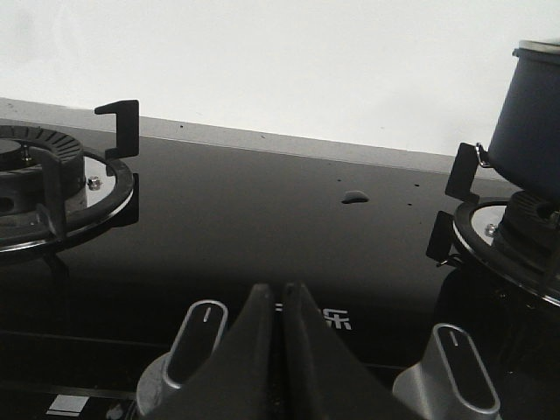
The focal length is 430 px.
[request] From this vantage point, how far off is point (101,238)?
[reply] 28.4 cm
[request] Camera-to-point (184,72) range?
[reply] 52.4 cm
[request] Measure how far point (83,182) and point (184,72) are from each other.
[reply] 24.7 cm
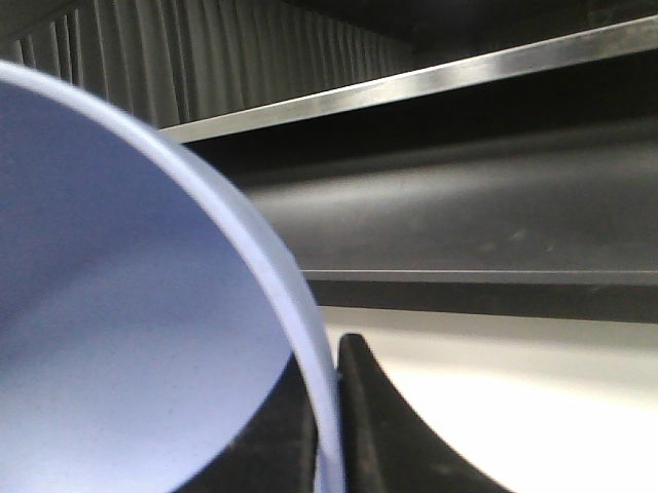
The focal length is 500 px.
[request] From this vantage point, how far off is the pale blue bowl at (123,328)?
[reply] 14.6 cm
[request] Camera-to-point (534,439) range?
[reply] 33.4 cm
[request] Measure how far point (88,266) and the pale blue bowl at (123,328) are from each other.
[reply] 2.0 cm
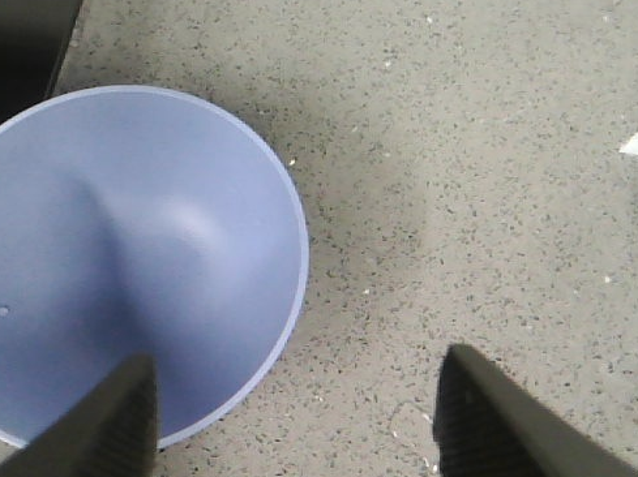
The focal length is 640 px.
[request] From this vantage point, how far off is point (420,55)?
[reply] 37.0 cm
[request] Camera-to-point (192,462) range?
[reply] 28.8 cm
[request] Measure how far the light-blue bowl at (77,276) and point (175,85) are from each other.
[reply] 12.2 cm
